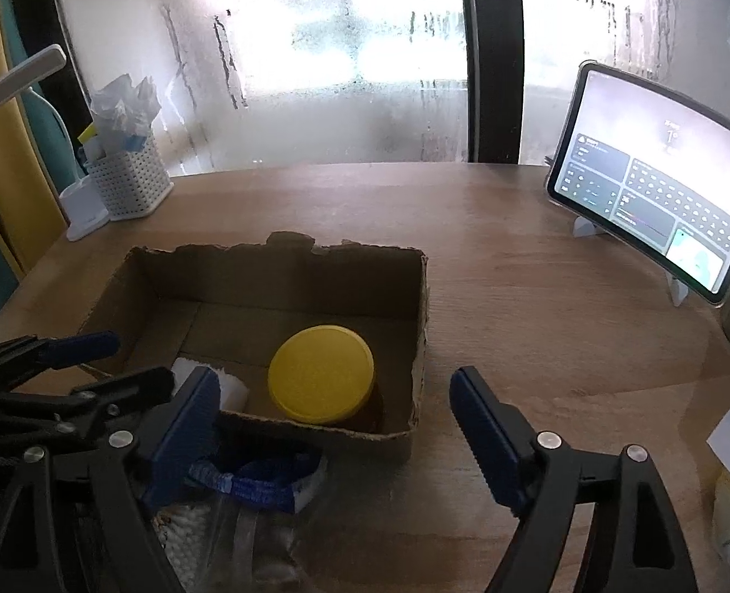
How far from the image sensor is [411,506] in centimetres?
17.8

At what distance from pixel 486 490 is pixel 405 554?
62 mm

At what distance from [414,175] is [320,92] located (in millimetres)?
203

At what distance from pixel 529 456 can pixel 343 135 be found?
1.764 feet

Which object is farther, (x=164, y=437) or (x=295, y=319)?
(x=295, y=319)

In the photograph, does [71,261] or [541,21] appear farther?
[71,261]

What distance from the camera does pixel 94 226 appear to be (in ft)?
1.431

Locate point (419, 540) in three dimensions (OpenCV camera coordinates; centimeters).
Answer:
(3.5, 14.3, 16.2)

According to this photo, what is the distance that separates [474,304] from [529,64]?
1.189ft

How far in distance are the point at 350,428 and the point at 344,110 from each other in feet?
1.558

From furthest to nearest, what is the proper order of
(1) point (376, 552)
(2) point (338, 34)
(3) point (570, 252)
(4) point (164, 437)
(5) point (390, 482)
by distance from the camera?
(2) point (338, 34) → (3) point (570, 252) → (5) point (390, 482) → (1) point (376, 552) → (4) point (164, 437)

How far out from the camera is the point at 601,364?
220mm

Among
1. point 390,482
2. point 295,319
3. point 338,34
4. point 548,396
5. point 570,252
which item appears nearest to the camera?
point 390,482

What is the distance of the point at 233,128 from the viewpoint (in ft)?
1.692

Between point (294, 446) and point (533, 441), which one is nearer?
point (533, 441)

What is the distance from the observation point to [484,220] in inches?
13.94

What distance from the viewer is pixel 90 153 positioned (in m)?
0.344

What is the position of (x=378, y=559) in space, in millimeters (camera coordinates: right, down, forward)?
(12, 153, 156)

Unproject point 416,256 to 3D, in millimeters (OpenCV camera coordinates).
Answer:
(34, -26, 226)

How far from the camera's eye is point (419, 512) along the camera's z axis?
0.572 ft

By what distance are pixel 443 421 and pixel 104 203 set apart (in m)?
0.563

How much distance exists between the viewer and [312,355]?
0.180 m

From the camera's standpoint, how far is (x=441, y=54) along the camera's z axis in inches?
15.60
